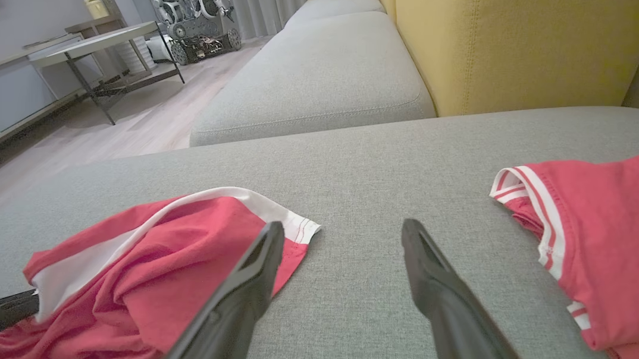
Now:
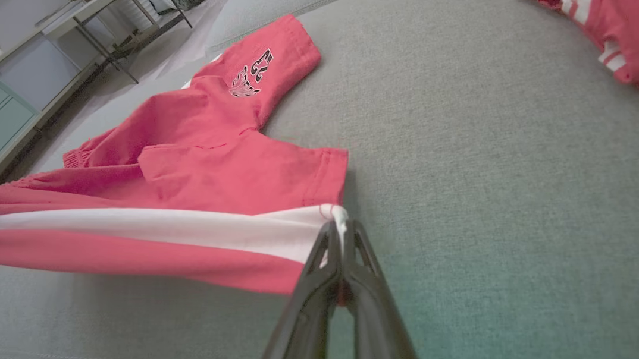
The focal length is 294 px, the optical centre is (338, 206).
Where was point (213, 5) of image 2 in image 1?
[209, 67]
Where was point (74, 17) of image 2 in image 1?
[65, 52]
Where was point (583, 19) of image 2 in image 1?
[557, 276]
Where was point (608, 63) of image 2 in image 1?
[576, 317]
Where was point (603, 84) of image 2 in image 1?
[570, 331]
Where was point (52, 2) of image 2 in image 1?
[47, 30]
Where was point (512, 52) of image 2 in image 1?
[488, 267]
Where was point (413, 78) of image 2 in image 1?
[394, 270]
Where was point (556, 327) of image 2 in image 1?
out of view
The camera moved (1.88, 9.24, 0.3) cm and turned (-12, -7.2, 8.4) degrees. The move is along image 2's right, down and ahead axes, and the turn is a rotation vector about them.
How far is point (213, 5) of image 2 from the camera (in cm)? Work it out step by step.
Same point in image 1: (209, 67)
Lens distortion: small
Corrected for the turn = (209, 67) rotated by (12, 7.2, -8.4) degrees = (214, 13)
Parallax in y = 13 - 5 = 8 px, too small to triangulate
Depth ≈ 247.6 cm
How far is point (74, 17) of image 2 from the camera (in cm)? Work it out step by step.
Same point in image 1: (65, 52)
Lens distortion: too large to triangulate
Depth ≈ 159.9 cm
